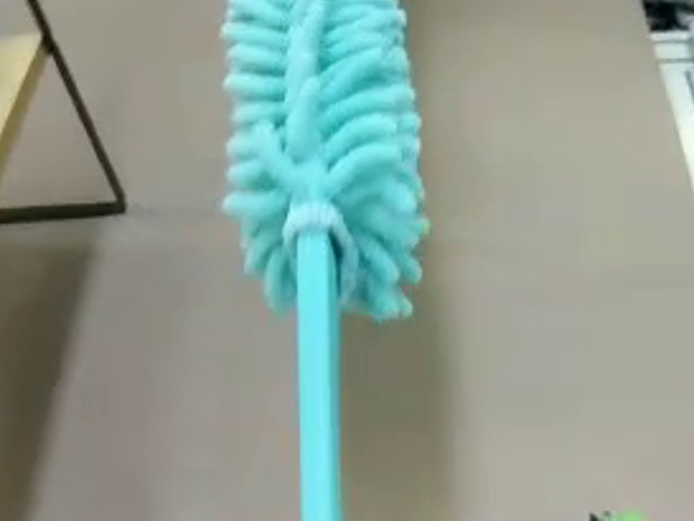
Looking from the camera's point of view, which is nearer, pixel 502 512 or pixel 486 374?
pixel 502 512

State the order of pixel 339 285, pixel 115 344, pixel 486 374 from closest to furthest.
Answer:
1. pixel 339 285
2. pixel 486 374
3. pixel 115 344

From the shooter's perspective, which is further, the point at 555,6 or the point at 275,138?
the point at 555,6

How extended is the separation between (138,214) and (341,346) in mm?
188

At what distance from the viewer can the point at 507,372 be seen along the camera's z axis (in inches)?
20.79

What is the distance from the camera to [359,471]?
0.50m

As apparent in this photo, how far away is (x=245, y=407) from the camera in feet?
1.75

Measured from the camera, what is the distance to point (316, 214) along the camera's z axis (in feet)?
0.92

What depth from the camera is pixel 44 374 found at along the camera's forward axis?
56.3 centimetres

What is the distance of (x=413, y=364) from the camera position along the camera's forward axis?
1.766 feet

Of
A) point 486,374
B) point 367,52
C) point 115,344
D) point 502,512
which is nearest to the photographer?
point 367,52

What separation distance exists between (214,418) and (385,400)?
0.327 feet

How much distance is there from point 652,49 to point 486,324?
29.0cm

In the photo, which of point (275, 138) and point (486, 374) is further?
point (486, 374)

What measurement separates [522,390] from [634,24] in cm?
35.0

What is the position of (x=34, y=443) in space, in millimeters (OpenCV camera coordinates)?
(-189, 112, 532)

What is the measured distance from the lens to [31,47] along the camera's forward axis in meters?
0.51

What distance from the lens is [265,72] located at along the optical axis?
0.33 meters

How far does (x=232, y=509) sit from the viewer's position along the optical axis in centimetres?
49.3

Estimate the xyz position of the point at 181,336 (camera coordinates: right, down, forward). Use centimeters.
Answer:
(-10.3, 4.8, 56.9)

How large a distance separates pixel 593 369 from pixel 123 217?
337mm

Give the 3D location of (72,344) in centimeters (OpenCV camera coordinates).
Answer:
(-17.7, 5.4, 57.6)

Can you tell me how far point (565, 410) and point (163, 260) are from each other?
280 millimetres
